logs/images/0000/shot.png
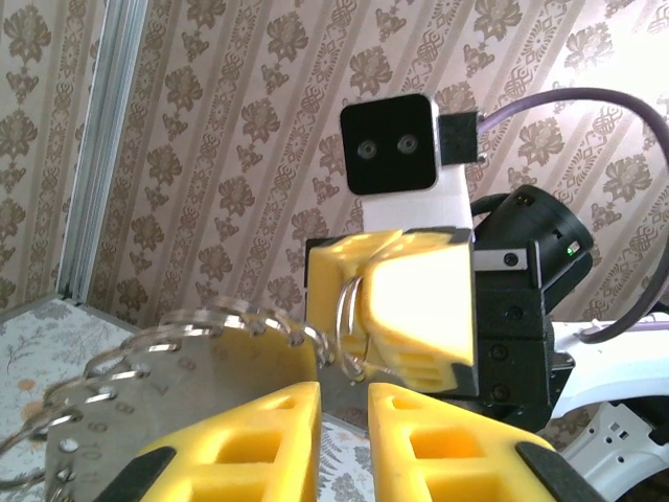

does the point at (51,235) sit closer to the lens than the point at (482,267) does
no
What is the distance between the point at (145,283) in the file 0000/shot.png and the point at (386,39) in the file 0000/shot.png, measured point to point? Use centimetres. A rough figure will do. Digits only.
62
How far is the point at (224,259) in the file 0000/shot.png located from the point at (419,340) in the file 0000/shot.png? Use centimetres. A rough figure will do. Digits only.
69
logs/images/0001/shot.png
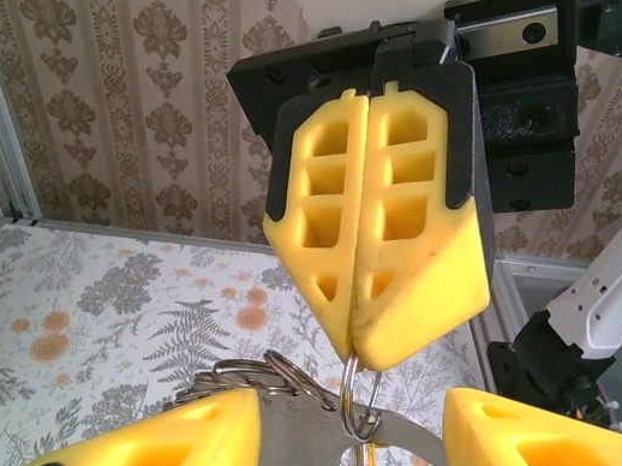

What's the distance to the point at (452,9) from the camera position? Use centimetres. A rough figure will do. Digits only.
13
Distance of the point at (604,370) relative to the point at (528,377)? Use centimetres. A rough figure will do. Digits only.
8
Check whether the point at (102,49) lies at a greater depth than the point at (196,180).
no
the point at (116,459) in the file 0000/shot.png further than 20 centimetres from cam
no
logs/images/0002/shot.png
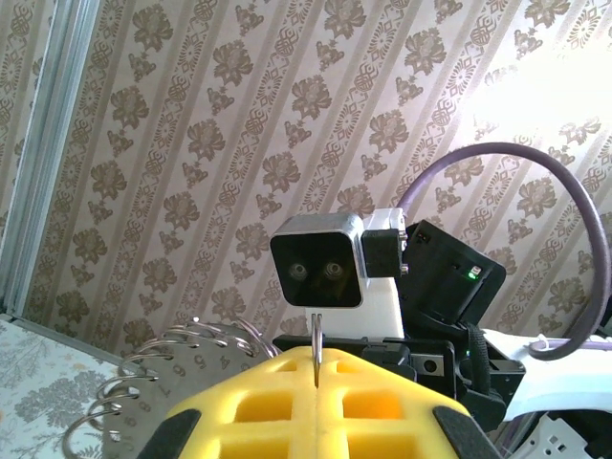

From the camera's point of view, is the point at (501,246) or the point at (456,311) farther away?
point at (501,246)
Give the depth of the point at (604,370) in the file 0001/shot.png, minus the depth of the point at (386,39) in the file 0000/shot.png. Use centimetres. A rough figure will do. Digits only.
-16
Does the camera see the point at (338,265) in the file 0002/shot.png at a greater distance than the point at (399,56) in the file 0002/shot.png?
no
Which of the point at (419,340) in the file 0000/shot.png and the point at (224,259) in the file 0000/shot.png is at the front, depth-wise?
point at (419,340) in the file 0000/shot.png
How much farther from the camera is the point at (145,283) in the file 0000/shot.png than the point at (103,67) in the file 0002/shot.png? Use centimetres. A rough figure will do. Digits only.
17
